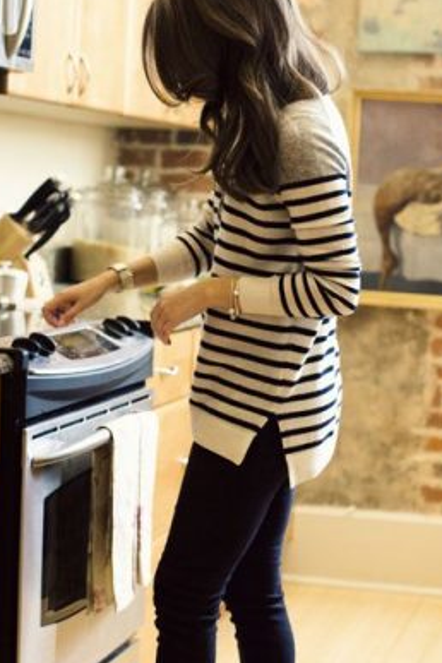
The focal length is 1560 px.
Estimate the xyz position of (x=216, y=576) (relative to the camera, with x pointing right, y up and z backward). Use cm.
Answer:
(-1, -38, -244)

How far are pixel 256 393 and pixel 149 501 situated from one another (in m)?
0.72

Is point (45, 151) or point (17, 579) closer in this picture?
point (17, 579)

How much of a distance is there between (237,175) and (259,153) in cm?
5

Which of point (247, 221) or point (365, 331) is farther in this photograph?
point (365, 331)

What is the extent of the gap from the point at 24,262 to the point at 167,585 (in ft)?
4.25

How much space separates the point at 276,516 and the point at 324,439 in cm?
18

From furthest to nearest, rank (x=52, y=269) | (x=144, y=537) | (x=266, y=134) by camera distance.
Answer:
(x=52, y=269) > (x=144, y=537) > (x=266, y=134)

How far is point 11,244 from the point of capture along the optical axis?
141 inches

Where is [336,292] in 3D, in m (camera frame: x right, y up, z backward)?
(0.17, 0.06, -2.29)

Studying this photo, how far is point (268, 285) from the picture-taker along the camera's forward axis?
91.4 inches

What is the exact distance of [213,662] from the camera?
2519 millimetres

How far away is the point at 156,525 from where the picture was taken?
12.0 feet

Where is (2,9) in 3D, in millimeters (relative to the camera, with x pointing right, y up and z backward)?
(-428, 632, -3052)

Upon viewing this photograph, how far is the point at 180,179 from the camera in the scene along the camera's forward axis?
4.78 m

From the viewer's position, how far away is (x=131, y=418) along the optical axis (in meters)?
2.98

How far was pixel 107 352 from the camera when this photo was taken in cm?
300

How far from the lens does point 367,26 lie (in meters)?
4.59

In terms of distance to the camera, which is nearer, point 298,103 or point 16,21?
point 298,103

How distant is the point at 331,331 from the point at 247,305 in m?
0.21

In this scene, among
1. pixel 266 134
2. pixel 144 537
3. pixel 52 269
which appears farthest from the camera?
pixel 52 269

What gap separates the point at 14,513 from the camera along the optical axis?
259 centimetres

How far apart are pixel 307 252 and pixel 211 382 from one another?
28 centimetres
